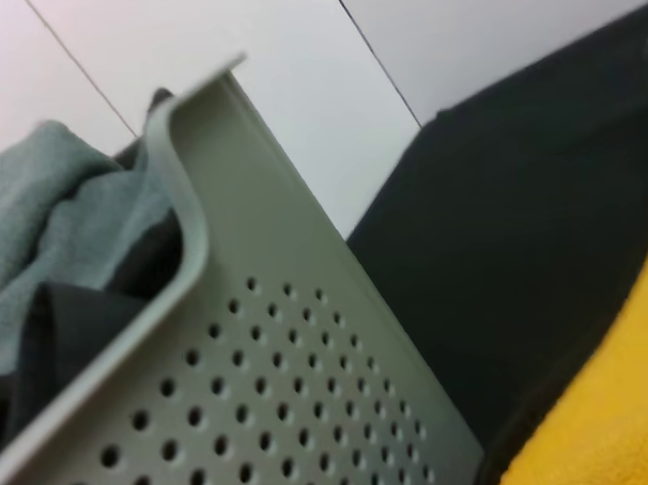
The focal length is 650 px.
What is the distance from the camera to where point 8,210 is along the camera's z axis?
0.774ft

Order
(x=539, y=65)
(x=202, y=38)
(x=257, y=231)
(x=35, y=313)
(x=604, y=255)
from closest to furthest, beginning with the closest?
(x=35, y=313), (x=257, y=231), (x=604, y=255), (x=202, y=38), (x=539, y=65)

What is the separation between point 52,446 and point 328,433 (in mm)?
82

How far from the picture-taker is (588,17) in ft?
2.25

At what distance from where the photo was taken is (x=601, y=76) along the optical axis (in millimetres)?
566

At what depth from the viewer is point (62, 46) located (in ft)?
1.52

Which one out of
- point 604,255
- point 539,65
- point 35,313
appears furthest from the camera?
point 539,65

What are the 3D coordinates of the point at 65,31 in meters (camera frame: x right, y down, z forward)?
(-0.184, -0.150, 0.467)

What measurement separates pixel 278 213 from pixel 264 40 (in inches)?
18.51

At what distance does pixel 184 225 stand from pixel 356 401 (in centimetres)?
7.8

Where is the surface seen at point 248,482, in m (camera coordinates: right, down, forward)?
(-0.019, 0.060, 0.162)

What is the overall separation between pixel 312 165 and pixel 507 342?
32.8 cm

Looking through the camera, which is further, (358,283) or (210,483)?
(358,283)

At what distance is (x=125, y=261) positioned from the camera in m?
0.17

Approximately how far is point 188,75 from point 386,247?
0.22 meters

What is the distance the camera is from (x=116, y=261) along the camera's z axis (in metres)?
0.18

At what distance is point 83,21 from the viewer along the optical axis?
481mm

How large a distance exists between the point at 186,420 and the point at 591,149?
395 mm

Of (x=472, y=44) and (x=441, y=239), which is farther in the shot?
(x=472, y=44)

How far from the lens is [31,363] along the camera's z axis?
5.64 inches

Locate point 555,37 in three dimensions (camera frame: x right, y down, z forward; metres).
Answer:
(0.245, -0.217, 0.704)

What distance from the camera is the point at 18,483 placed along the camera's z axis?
0.400ft

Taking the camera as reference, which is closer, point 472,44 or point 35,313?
point 35,313
